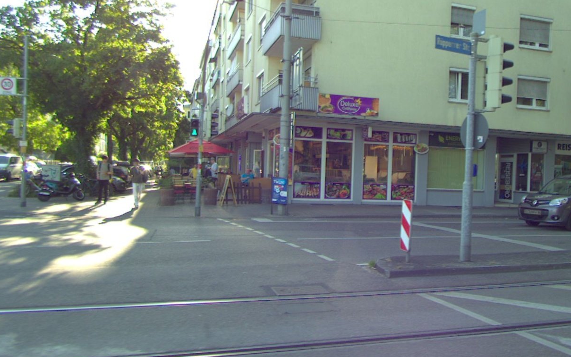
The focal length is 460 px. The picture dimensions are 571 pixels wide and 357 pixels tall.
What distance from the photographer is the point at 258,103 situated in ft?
69.9

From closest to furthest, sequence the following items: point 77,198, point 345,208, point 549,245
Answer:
1. point 549,245
2. point 345,208
3. point 77,198

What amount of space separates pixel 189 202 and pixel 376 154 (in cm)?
1063

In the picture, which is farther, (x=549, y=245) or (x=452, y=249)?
(x=549, y=245)

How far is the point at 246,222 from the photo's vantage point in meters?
12.7

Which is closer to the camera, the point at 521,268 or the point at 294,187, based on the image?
the point at 521,268

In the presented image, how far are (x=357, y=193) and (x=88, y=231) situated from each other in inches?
469

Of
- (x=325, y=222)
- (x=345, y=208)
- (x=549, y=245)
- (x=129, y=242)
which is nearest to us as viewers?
(x=129, y=242)

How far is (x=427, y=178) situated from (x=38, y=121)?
166 ft

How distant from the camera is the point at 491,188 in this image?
23868 mm

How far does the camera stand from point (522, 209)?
1442cm

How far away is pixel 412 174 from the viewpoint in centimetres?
2017

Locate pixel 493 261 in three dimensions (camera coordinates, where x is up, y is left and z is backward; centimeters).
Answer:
(-125, -325, -715)

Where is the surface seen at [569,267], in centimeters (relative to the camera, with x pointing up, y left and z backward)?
(-138, -455, -728)

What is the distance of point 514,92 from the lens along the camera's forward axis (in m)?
21.5

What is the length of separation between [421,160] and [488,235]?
9.01m

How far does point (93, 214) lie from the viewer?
1368cm

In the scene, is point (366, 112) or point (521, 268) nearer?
point (521, 268)

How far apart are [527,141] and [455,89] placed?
14.9 feet

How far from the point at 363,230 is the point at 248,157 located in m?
14.4

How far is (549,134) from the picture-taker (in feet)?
68.0

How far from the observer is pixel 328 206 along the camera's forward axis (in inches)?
687

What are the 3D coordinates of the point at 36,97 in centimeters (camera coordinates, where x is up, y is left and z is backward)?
(331, 1064, -2028)
